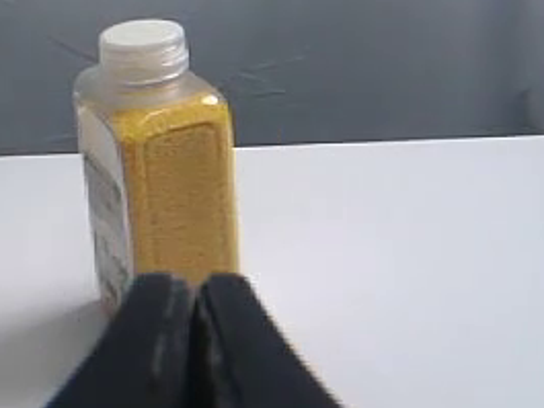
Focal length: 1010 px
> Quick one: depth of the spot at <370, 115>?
101.5 cm.
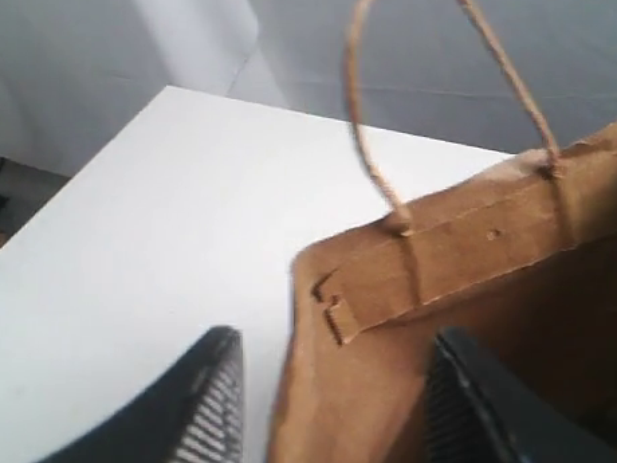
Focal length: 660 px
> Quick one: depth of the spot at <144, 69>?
116.8 cm.
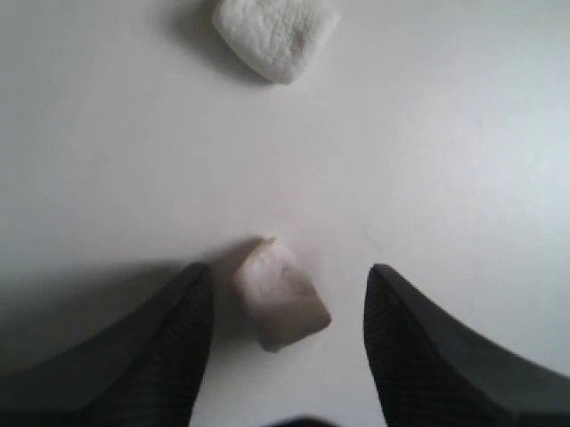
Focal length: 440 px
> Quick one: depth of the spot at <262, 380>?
13.3 cm.
